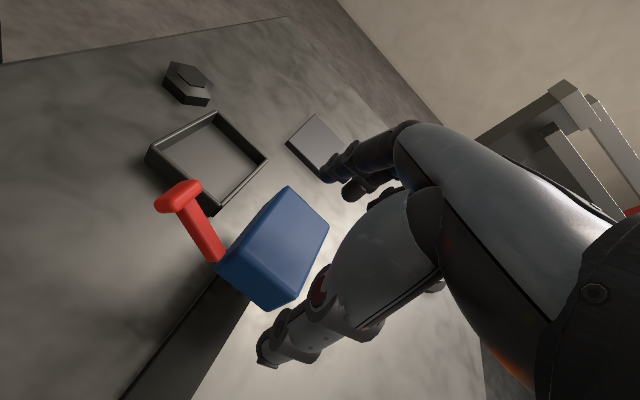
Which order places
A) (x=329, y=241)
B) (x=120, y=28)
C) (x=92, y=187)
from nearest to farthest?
(x=92, y=187) < (x=329, y=241) < (x=120, y=28)

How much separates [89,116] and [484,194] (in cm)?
32.5

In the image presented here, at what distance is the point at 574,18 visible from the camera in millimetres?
3780

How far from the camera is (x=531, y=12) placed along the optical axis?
12.721ft

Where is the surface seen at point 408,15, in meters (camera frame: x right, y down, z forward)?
(1.309, -2.729, 4.319)

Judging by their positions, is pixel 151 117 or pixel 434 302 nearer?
pixel 151 117

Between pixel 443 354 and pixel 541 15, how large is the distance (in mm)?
5142

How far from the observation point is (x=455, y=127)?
4.981m

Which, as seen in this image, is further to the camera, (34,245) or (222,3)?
(222,3)

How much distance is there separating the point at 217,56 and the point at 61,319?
0.382 m

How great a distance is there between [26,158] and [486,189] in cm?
30.1

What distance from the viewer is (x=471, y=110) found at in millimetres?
4758

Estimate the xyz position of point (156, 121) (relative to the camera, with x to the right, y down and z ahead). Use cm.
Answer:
(-17.3, -8.3, 30.9)

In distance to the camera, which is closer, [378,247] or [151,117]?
[378,247]

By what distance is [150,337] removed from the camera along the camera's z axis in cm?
21.4

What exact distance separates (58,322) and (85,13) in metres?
1.737

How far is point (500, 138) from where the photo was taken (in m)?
1.555

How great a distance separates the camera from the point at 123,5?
1.518 meters

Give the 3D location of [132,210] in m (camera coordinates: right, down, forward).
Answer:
(-0.160, 0.009, 0.250)

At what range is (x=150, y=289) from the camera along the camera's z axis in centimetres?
22.9

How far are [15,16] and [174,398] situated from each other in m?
1.642

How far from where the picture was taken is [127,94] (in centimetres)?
30.3

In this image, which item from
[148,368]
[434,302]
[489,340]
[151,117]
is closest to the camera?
[489,340]
